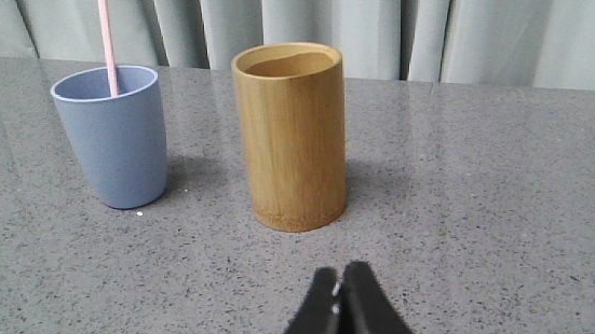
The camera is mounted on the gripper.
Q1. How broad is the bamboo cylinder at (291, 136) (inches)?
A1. 3.0 inches

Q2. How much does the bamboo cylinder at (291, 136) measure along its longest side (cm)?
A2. 14.7 centimeters

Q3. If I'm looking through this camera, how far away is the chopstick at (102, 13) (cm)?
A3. 44.0 centimeters

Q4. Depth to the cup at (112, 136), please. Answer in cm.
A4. 40.3 centimeters

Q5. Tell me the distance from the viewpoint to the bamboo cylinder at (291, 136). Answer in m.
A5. 0.371 meters

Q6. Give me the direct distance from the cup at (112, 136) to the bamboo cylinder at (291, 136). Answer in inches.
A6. 5.5 inches

